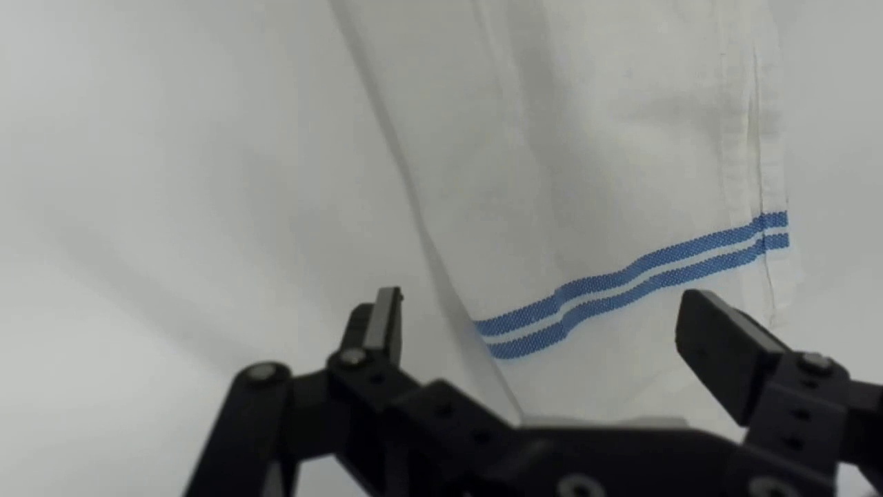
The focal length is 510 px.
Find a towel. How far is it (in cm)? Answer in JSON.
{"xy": [621, 138], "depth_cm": 28.0}
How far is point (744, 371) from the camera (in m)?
0.129
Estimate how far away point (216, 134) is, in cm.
25.8
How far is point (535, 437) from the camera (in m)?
0.088
